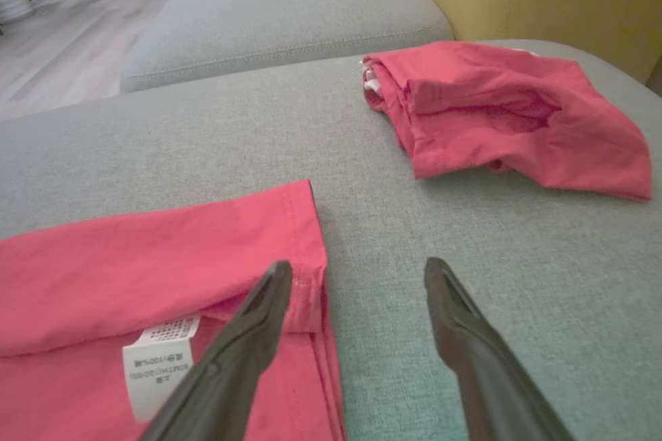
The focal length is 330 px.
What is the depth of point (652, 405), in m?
0.132
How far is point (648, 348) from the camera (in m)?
0.146
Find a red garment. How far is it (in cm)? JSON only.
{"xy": [495, 106], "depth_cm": 19.5}
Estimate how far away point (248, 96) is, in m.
0.306
